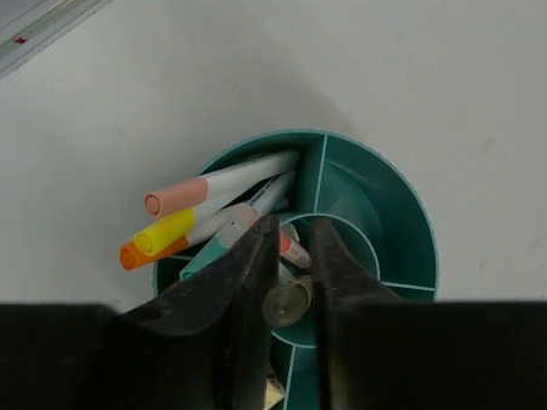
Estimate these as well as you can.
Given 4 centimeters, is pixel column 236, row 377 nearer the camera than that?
No
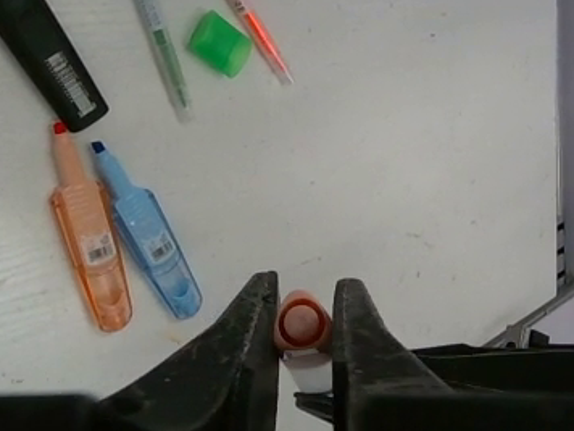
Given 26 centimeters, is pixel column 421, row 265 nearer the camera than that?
No
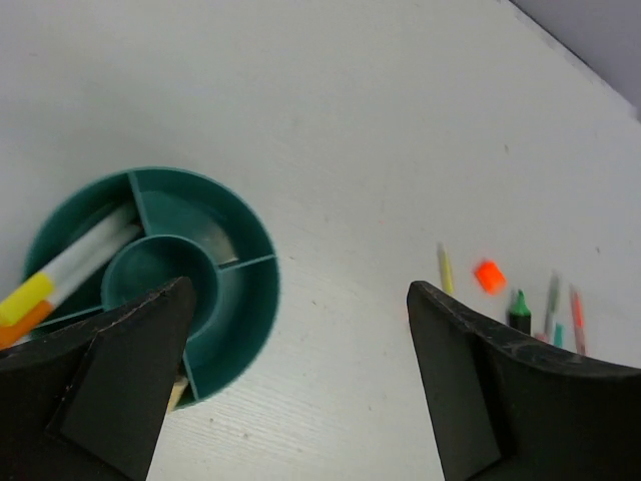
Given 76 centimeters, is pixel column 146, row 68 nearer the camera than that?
Yes
